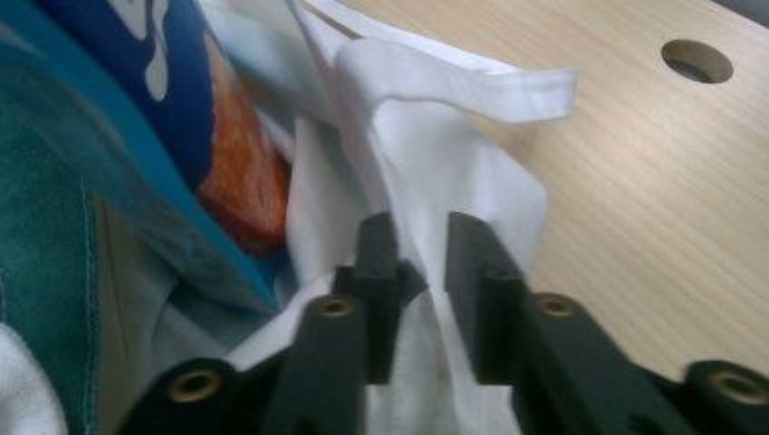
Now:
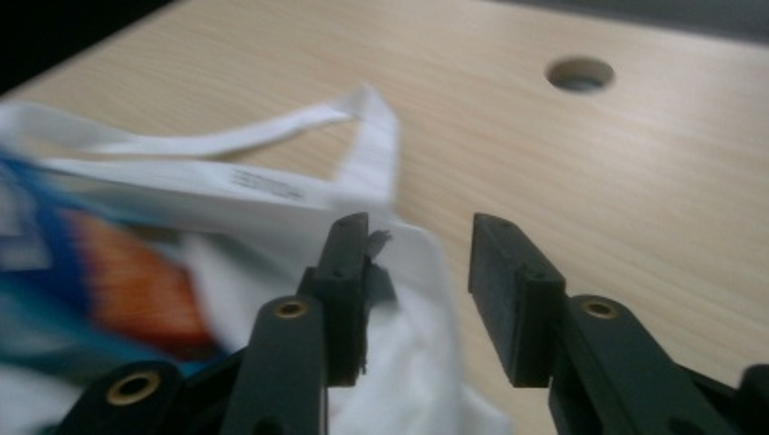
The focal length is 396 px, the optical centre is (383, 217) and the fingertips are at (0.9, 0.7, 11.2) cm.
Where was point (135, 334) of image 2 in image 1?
[225, 214]
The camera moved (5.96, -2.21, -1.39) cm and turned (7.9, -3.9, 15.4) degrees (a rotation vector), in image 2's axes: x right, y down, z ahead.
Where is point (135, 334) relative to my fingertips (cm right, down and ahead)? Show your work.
Match in image 1: (225, 214)
Lens distortion: small
Without the rotation = (225, 214) rotated by (-7.9, 3.9, -15.4) degrees = (265, 306)
Disparity in x = 265 - 135 = 130 px
Pixels from centre = 265 - 383 = -118 px
Depth = (focal length * move right - pixels from centre * move ahead) / disparity = (396 * 5.96 - (-118) * (-1.39)) / 130 = (2360.16 - 164.02) / 130 = 2196.14 / 130 = 16.9 cm
Right of the camera ≈ -10.7 cm
Down from the camera ≈ 5.1 cm
From the fingertips = (right, down, depth) - fingertips = (-10.7, 5.1, 16.9) - (0.9, 0.7, 11.2) = (-11.6, 4.4, 5.7) cm
Is that point where the fingertips would close? no
